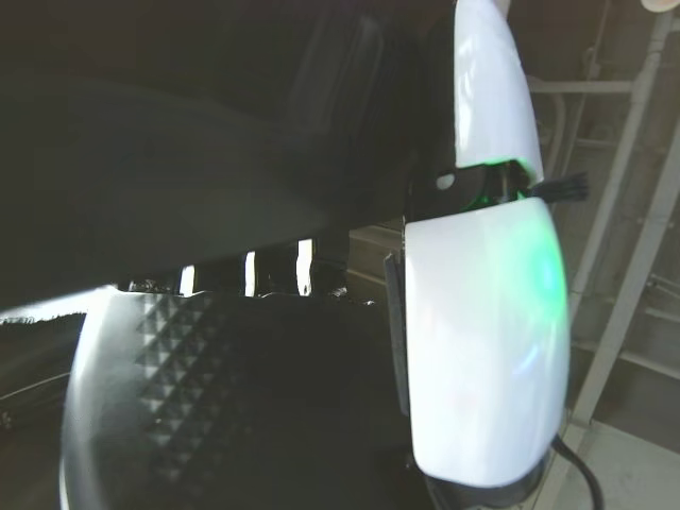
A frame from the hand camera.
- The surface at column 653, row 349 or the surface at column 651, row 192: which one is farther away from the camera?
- the surface at column 653, row 349
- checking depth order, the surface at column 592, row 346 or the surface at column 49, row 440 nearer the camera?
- the surface at column 49, row 440
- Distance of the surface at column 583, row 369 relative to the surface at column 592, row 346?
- 0.5 ft
